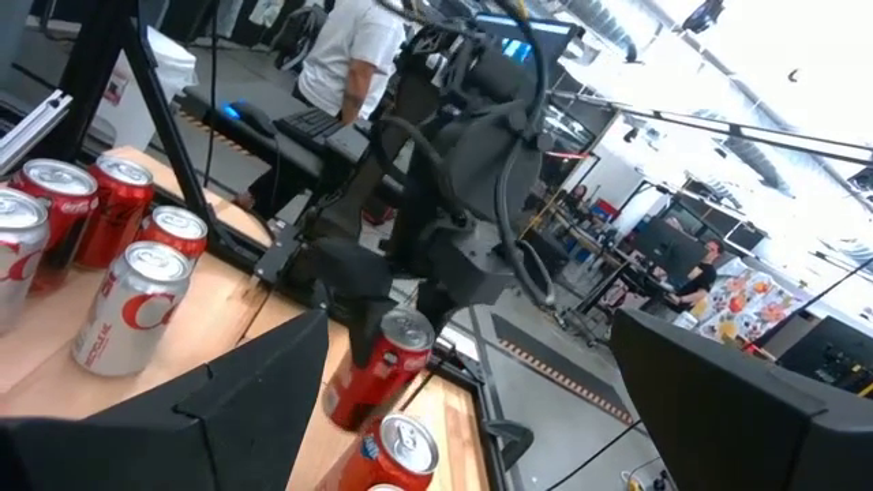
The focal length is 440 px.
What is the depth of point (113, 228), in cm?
48.4
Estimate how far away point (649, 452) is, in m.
3.263
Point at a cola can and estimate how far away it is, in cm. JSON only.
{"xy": [364, 388], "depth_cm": 38.0}
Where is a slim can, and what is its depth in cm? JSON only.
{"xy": [22, 210], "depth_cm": 35.1}
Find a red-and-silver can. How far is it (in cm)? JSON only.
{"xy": [146, 280], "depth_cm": 37.8}
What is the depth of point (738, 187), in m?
4.784
